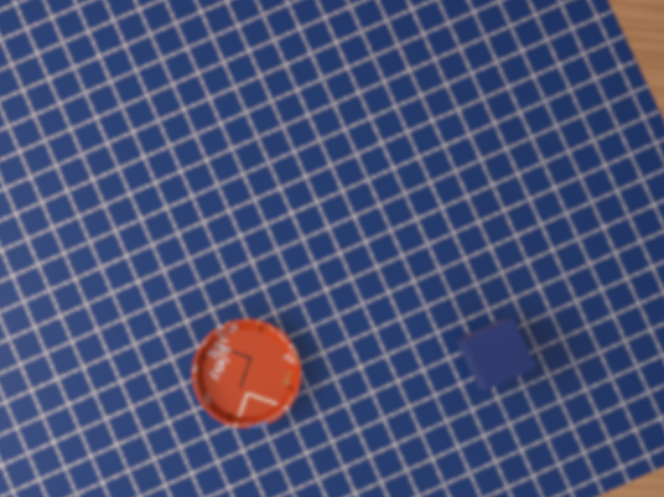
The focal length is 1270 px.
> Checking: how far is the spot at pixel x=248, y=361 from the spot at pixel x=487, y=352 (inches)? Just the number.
5
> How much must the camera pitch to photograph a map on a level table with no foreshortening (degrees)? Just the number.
5
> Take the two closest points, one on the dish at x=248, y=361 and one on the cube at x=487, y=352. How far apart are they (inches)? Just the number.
3
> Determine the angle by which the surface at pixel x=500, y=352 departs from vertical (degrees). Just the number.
90
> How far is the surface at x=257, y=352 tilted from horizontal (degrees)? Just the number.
0
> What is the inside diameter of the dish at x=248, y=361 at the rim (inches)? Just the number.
2
